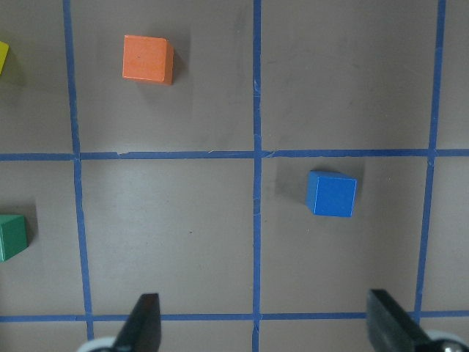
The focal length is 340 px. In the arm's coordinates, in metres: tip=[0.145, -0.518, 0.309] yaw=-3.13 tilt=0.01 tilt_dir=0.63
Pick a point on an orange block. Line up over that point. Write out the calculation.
Orange block: pixel (149, 55)
Going straight down, the gripper lands at: (246, 196)
Error right in the image ≈ -0.112 m
Error up in the image ≈ 0.177 m
Image right, in the arm's axes = (cos(yaw), sin(yaw)) = (cos(-3.13), sin(-3.13)) = (-1.000, -0.012)
Image up, in the arm's axes = (-sin(yaw), cos(yaw)) = (0.012, -1.000)
Move = error right × image right + error up × image up = -0.112 × (-1.000, -0.012) + 0.177 × (0.012, -1.000) = (0.114, -0.176) m
Target = tip + move = (0.145, -0.518) + (0.114, -0.176) = (0.259, -0.694) m
Distance to move = √(0.114² + (-0.176)²) = 0.210 m
Lined up already (within 0.02 m)? 0.210 ≥ 0.02, so no
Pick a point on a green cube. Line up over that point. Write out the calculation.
Green cube: pixel (13, 241)
Going straight down, the gripper lands at: (246, 196)
Error right in the image ≈ -0.312 m
Error up in the image ≈ -0.051 m
Image right, in the arm's axes = (cos(yaw), sin(yaw)) = (cos(-3.13), sin(-3.13)) = (-1.000, -0.012)
Image up, in the arm's axes = (-sin(yaw), cos(yaw)) = (0.012, -1.000)
Move = error right × image right + error up × image up = -0.312 × (-1.000, -0.012) + (-0.051) × (0.012, -1.000) = (0.311, 0.055) m
Target = tip + move = (0.145, -0.518) + (0.311, 0.055) = (0.456, -0.463) m
Distance to move = √(0.311² + 0.055²) = 0.316 m
Lined up already (within 0.02 m)? 0.316 ≥ 0.02, so no
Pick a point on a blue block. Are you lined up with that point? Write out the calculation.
Blue block: pixel (331, 190)
Going straight down, the gripper lands at: (246, 196)
Error right in the image ≈ 0.105 m
Error up in the image ≈ 0.013 m
Image right, in the arm's axes = (cos(yaw), sin(yaw)) = (cos(-3.13), sin(-3.13)) = (-1.000, -0.012)
Image up, in the arm's axes = (-sin(yaw), cos(yaw)) = (0.012, -1.000)
Move = error right × image right + error up × image up = 0.105 × (-1.000, -0.012) + 0.013 × (0.012, -1.000) = (-0.105, -0.014) m
Target = tip + move = (0.145, -0.518) + (-0.105, -0.014) = (0.040, -0.532) m
Distance to move = √((-0.105)² + (-0.014)²) = 0.106 m
Lined up (within 0.02 m)? 0.106 ≥ 0.02, so no
